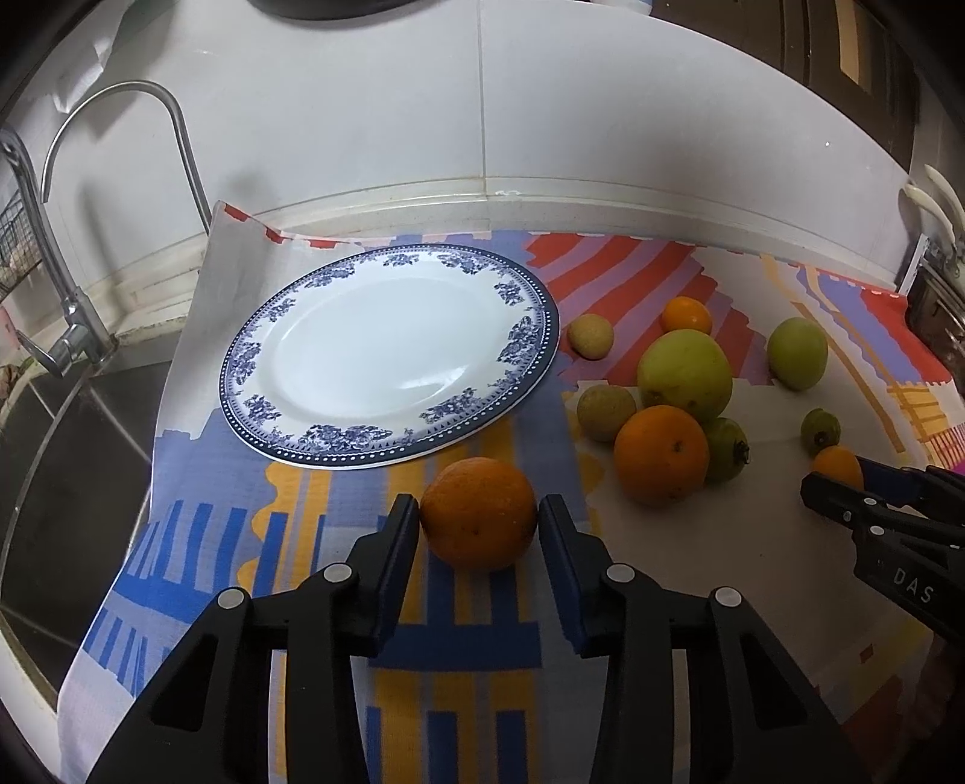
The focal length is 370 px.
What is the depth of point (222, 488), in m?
0.15
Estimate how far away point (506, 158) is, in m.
0.27
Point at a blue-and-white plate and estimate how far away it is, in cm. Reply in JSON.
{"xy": [386, 355], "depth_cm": 21.2}
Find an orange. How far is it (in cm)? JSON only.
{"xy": [477, 510], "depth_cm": 10.8}
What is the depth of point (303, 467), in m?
0.15
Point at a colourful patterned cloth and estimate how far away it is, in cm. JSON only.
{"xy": [477, 692], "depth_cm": 10.0}
